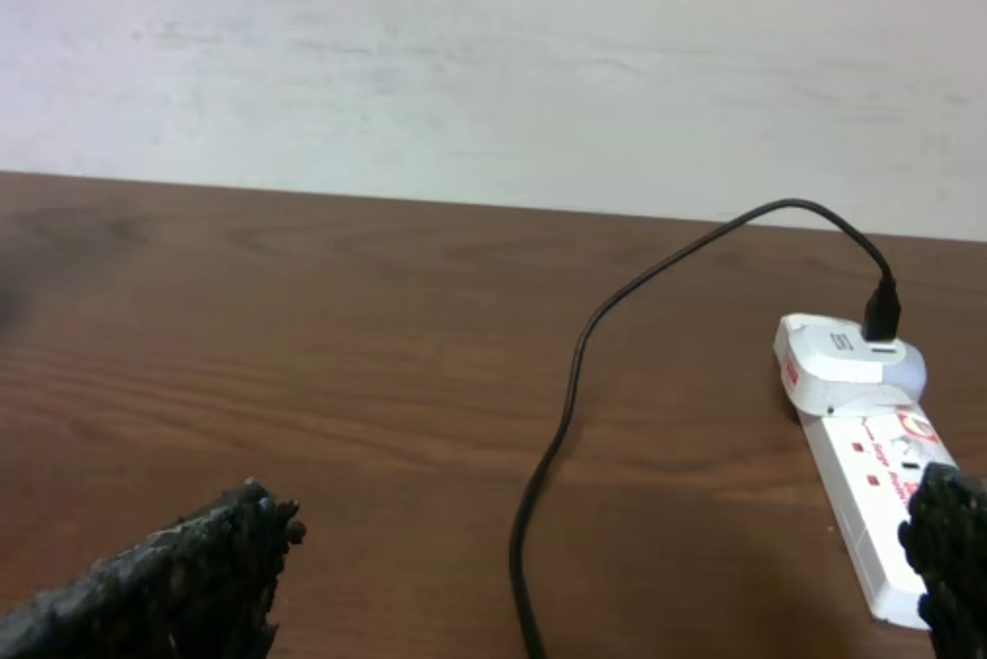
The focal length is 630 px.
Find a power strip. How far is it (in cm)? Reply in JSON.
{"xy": [851, 380], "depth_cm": 31.9}
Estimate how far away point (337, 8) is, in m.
0.534
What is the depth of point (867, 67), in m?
0.532
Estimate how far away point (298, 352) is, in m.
0.403
